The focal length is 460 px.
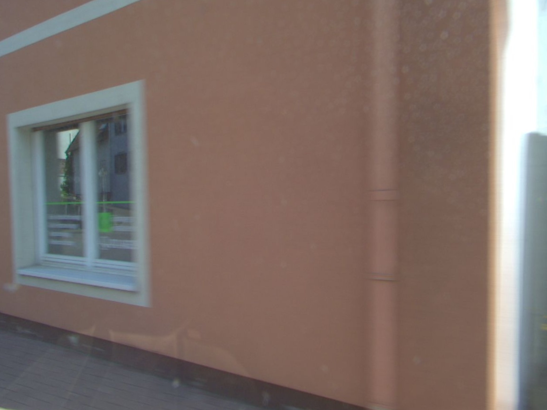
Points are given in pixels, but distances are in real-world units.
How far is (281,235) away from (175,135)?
46.3 inches

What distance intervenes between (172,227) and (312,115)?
137 cm

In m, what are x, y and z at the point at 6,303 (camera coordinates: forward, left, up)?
(4.84, 2.91, -1.03)

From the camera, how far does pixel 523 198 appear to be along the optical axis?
7086 millimetres

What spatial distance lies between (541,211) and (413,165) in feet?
22.6

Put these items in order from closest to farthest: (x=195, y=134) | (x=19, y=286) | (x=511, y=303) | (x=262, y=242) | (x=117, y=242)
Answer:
(x=262, y=242) < (x=195, y=134) < (x=117, y=242) < (x=19, y=286) < (x=511, y=303)

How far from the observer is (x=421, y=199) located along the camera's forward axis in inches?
126

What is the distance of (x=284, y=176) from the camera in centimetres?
280

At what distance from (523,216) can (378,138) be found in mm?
5510

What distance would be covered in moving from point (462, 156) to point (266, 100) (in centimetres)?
211

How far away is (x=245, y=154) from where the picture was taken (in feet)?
10.0

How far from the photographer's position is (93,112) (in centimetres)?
393

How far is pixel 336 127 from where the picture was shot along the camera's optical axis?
8.83 ft

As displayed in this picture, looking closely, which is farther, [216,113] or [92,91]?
[92,91]

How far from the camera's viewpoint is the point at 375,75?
8.35 feet

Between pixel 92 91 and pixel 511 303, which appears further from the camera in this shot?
pixel 511 303

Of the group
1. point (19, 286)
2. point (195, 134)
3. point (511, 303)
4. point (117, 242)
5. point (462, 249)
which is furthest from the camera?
point (511, 303)

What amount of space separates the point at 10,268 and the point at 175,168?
288 cm

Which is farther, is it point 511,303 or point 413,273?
point 511,303

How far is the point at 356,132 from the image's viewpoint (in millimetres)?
2624

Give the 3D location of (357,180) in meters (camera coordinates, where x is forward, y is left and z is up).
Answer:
(2.62, -0.47, 0.13)

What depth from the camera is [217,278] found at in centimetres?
317

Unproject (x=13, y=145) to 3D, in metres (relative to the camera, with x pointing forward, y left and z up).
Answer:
(5.17, 3.00, 0.66)
